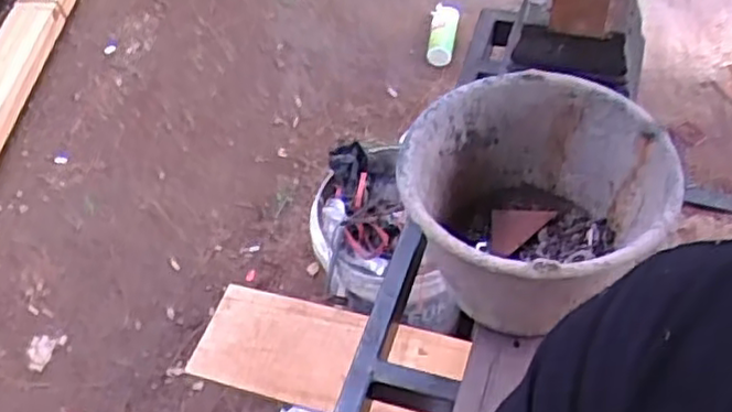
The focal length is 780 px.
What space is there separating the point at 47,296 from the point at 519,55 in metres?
1.182

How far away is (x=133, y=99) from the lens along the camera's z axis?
1.939m

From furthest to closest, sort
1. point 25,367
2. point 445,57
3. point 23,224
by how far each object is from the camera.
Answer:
point 445,57, point 23,224, point 25,367

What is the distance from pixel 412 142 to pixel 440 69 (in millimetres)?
1250

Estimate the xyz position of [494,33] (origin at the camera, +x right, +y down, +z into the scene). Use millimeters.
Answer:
(214, -288, 1292)

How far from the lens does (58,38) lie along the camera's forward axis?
2.079 m

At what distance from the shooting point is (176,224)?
1.792 meters

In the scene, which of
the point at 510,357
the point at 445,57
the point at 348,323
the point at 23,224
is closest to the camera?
the point at 510,357

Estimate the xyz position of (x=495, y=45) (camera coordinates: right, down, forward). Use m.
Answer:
(0.216, -0.267, 1.292)

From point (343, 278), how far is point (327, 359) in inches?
5.53

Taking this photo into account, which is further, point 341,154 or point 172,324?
point 172,324

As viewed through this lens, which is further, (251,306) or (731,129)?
(731,129)

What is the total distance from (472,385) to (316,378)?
1.480ft

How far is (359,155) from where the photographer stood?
1.405 meters

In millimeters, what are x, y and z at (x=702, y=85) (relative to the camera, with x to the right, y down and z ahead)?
(831, -298, 1913)

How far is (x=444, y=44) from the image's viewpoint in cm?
206.6

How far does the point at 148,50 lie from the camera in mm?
1979

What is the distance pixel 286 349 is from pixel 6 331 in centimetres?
71.3

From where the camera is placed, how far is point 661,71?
1957 mm

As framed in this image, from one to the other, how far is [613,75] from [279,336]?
68.8 centimetres

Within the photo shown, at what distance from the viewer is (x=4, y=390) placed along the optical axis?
5.207ft

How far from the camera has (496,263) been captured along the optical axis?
2.376 feet
